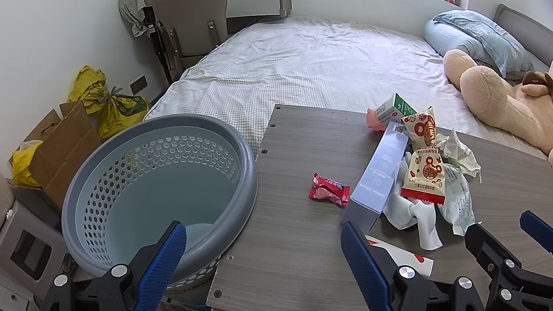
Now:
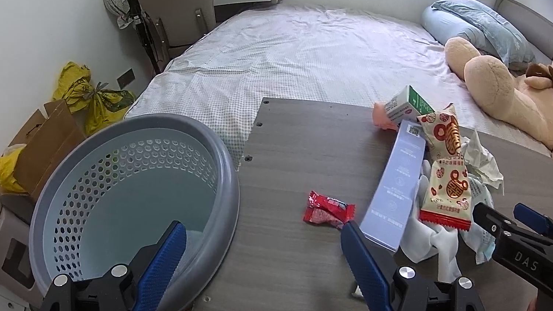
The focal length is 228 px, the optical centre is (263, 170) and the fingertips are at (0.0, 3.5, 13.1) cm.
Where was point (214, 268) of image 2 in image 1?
[234, 235]
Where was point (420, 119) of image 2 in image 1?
[404, 120]
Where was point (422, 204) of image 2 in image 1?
[403, 184]
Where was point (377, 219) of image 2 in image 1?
[364, 190]
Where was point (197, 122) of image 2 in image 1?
[219, 121]
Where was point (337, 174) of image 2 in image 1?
[336, 164]
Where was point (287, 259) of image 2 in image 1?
[296, 226]
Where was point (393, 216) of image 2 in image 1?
[378, 188]
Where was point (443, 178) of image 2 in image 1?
[421, 164]
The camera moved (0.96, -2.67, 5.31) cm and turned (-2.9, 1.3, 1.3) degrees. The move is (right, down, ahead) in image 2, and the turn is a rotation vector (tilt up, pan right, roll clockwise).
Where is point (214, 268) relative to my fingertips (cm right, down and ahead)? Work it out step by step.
Same point in image 1: (234, 235)
Lens distortion: too large to triangulate
Estimated depth ≈ 15.4 cm
Right of the camera ≈ -3.6 cm
Down from the camera ≈ 7.2 cm
Offset = (right, down, depth) - fingertips = (-3.6, 7.2, 15.4) - (0.0, 3.5, 13.1) = (-3.6, 3.7, 2.3) cm
Between the fingers? no
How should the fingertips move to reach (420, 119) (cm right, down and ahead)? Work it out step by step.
Same point in image 1: (404, 120)
Lens distortion: too large to triangulate
Estimated depth ≈ 18.0 cm
Right of the camera ≈ 15.4 cm
Down from the camera ≈ -4.9 cm
Offset = (right, down, depth) - fingertips = (15.4, -4.9, 18.0) - (0.0, 3.5, 13.1) = (15.4, -8.4, 4.9) cm
Between the fingers? no
